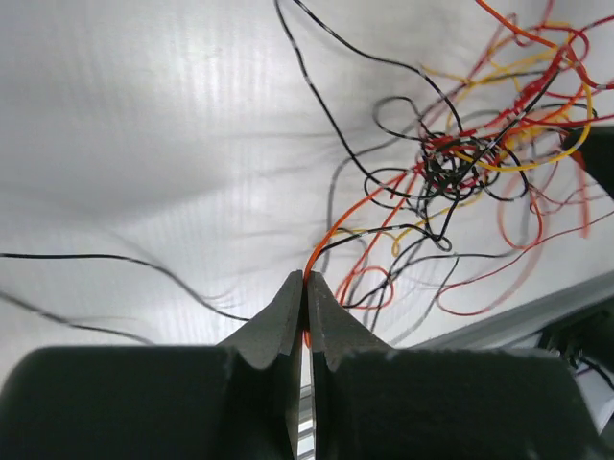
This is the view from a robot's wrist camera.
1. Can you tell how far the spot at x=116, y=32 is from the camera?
roughly 13.8 cm
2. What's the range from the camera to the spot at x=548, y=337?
roughly 43.6 cm
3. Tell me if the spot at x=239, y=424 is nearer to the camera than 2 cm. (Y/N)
N
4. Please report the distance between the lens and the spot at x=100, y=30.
roughly 13.6 cm
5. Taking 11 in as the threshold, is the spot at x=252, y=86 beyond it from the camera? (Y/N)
N
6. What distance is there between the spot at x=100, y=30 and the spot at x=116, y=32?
roughly 0.5 cm
